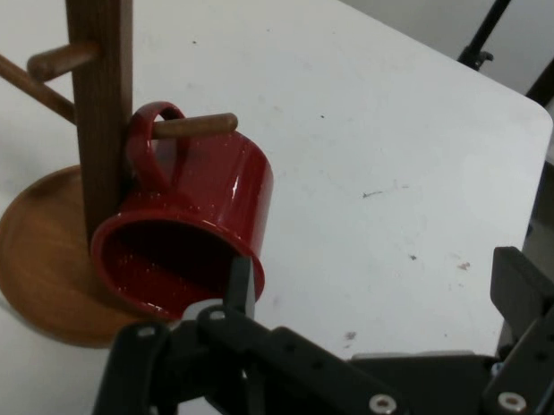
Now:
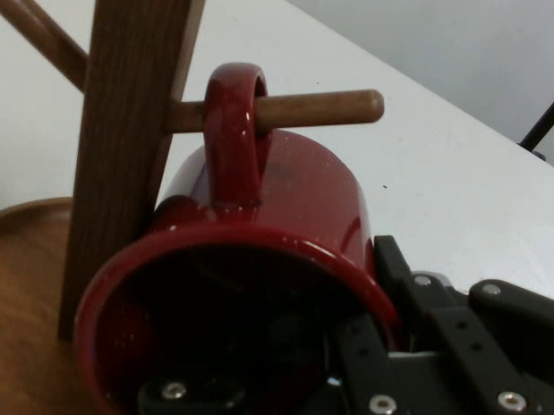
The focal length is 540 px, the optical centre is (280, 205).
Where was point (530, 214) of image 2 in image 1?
[451, 124]
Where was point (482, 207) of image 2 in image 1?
[408, 124]
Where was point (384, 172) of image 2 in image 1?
[325, 103]
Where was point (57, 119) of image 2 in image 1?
hidden
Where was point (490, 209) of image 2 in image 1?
[415, 125]
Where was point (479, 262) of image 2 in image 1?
[396, 170]
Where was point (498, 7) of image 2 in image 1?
out of view
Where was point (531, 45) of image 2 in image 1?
out of view
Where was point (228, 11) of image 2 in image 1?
out of view
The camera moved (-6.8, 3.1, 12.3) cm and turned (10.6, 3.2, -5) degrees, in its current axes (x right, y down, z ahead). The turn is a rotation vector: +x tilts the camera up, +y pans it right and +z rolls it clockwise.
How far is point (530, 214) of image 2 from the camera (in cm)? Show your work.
Same point in image 1: (451, 124)
Lens distortion: small
With the camera's turn undone = (451, 124) rotated by (-10.6, -3.2, 5) degrees = (419, 238)
Parallax in x = 419 - 530 = -111 px
Pixels from centre = 419 - 280 = 139 px
Depth = (focal length * move right - pixels from centre * move ahead) / parallax = (540 * (-6.8) - 139 * 12.3) / (-111) = (-3672 - 1709.7) / (-111) = -5381.7 / (-111) = 48.5 cm
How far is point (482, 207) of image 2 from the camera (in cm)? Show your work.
Same point in image 1: (408, 124)
Lens distortion: small
With the camera's turn undone = (408, 124) rotated by (-10.6, -3.2, 5) degrees = (378, 235)
Parallax in x = 378 - 482 = -104 px
Pixels from centre = 378 - 280 = 98 px
Depth = (focal length * move right - pixels from centre * move ahead) / parallax = (540 * (-6.8) - 98 * 12.3) / (-104) = (-3672 - 1205.4) / (-104) = -4877.4 / (-104) = 46.9 cm
